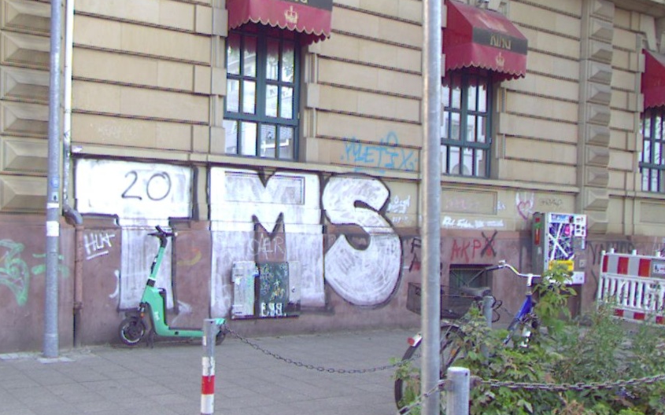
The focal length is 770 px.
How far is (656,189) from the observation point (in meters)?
14.3

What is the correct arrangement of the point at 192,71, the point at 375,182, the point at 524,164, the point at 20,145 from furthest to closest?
the point at 524,164, the point at 375,182, the point at 192,71, the point at 20,145

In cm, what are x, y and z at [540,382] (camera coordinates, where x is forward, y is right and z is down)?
(554, 141, 117)

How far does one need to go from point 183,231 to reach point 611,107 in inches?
329

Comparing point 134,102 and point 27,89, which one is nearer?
point 27,89

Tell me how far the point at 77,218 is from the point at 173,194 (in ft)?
3.87

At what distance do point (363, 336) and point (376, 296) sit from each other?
1.10m

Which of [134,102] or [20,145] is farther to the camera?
[134,102]

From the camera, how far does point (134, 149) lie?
26.4ft

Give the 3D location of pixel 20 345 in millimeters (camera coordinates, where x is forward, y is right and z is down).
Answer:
(7094, -3004, 1277)

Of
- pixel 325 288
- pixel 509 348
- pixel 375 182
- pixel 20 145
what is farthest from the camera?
pixel 375 182

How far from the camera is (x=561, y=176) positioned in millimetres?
12845

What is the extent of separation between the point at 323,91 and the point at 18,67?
3814 millimetres

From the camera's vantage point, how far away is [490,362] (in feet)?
17.2

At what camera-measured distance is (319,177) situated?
9.85 meters

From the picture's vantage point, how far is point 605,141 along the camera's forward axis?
1363 centimetres

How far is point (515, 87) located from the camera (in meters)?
12.2

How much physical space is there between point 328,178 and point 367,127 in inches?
35.8

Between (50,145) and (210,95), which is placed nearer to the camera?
(50,145)

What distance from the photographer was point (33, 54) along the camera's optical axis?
7267 millimetres

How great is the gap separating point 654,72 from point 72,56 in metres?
10.1

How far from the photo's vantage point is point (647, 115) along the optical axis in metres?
14.5

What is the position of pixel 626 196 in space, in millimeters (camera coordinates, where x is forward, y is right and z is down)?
(13904, 4898, -157)
